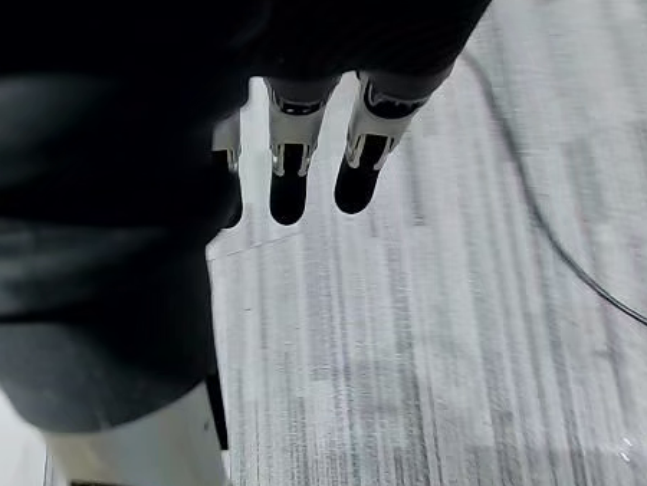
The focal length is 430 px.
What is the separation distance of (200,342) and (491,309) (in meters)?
0.548

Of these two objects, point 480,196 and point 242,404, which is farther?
point 242,404

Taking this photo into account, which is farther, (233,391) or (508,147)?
(233,391)

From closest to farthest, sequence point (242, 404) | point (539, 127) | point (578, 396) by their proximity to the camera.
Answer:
point (578, 396), point (539, 127), point (242, 404)

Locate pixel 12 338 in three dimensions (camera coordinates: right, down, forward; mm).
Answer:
(-39, 12, 48)

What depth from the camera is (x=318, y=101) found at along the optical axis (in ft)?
0.421

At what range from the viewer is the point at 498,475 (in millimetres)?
511

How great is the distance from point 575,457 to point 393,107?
52.0 cm

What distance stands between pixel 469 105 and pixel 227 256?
46.5cm

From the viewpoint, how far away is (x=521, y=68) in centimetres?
62.5

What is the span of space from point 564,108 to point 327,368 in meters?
0.453

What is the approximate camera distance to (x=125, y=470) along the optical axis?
0.061m

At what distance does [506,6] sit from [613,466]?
1.923 ft

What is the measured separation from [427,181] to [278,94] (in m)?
0.542

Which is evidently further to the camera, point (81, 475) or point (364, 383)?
point (364, 383)

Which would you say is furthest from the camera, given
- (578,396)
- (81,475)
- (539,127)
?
(539,127)

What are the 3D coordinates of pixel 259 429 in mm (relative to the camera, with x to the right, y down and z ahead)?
(-107, 312, 685)

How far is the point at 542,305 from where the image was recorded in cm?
53.8

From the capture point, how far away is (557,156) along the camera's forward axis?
0.576 m

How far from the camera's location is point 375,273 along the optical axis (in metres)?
0.643

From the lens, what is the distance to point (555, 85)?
597 mm

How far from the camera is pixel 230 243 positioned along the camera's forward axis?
2.676 feet

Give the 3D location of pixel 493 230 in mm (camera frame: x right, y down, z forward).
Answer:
(210, -12, 584)
